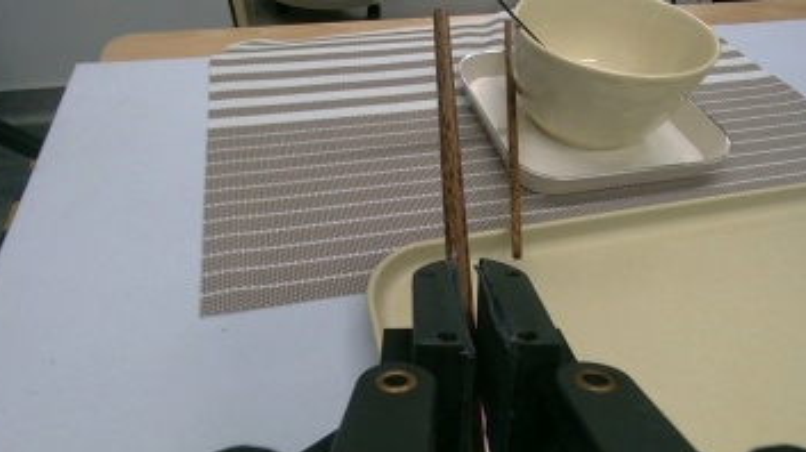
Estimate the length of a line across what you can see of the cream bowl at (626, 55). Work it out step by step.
Real size ≈ 10.2 cm
Edges: (517, 74), (706, 74)
Apparent size = 706 - 517 = 189 px
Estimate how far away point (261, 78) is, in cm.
36.5
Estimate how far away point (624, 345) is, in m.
0.23
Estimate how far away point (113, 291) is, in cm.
23.6
